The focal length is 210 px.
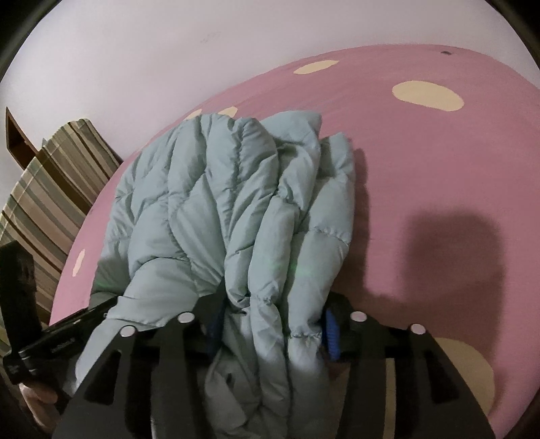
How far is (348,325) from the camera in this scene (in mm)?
71

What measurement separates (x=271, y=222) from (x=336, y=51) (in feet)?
1.80

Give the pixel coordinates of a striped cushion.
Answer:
[51, 189]

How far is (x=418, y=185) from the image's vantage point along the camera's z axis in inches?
4.93

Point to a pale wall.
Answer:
[169, 51]

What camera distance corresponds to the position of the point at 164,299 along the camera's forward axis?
9.7 centimetres

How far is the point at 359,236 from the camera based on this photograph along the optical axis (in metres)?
0.12

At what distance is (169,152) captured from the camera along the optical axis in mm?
148

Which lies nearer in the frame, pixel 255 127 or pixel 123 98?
pixel 255 127

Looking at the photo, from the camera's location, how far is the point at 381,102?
0.20 meters

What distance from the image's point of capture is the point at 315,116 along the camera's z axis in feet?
0.42

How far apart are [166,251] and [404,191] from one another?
0.17 m

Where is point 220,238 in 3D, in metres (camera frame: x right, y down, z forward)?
(-0.029, 0.009, 0.113)

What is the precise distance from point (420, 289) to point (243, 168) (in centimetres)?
11.9

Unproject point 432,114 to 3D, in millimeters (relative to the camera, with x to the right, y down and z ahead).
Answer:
(173, -117, 154)

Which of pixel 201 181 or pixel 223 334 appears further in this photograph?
pixel 201 181

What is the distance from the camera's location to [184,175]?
0.423 ft

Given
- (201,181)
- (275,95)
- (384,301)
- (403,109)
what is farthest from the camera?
(275,95)
